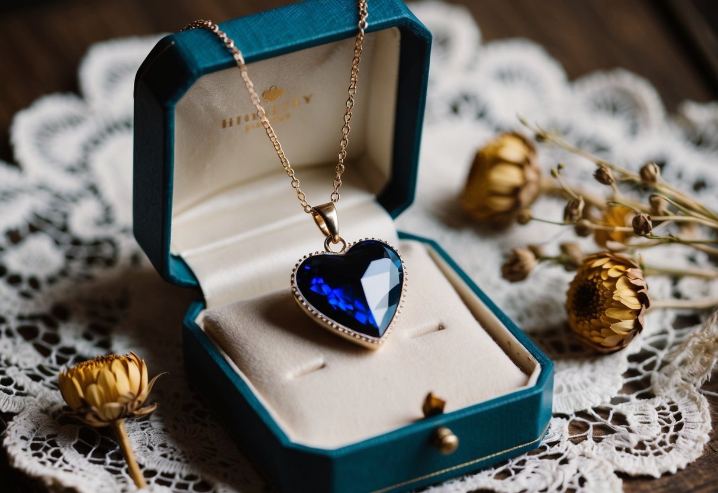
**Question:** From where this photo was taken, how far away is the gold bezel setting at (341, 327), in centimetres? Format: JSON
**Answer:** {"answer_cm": 25.4}

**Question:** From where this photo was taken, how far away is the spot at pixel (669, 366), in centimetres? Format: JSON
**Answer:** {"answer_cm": 27.3}

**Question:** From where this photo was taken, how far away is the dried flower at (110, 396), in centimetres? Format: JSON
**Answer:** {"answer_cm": 24.2}

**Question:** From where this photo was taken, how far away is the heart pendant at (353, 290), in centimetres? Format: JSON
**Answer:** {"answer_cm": 25.6}

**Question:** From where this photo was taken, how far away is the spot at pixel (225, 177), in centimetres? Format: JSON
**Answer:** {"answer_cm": 28.5}

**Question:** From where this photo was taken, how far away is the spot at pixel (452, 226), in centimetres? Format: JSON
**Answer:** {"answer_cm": 31.9}

